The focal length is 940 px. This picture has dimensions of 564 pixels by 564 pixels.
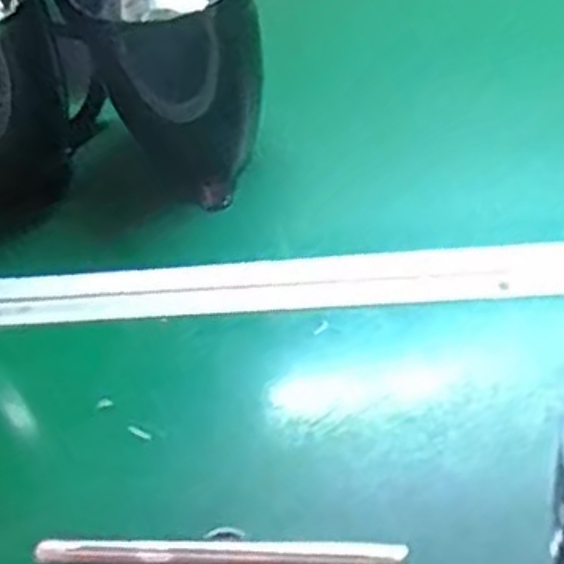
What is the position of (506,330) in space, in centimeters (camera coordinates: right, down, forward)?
(15.8, 3.5, 65.8)

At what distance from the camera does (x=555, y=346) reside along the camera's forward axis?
640mm

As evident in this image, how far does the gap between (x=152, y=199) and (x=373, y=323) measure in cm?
22.2

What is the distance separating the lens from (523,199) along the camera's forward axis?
0.74 meters

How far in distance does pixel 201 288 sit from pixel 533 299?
24.6 centimetres

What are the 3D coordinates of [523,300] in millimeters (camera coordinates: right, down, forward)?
(174, 14, 672)

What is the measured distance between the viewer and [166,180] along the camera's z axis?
783 mm

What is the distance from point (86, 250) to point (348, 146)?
234mm

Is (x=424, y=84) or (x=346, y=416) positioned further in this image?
(x=424, y=84)

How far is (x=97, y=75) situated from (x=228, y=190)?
0.15m

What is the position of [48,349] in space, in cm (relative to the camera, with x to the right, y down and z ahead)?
(-16.8, 4.8, 70.2)

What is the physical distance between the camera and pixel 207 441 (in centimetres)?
65.1

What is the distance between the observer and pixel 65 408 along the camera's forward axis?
0.67m

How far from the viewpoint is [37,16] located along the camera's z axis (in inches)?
27.21

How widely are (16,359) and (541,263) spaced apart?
38.6 cm

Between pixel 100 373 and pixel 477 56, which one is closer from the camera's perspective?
pixel 100 373

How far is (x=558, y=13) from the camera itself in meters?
0.85

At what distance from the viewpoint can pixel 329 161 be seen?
788 millimetres

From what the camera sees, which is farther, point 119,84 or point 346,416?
point 119,84

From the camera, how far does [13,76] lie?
75.3 cm

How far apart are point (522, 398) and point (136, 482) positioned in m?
0.26
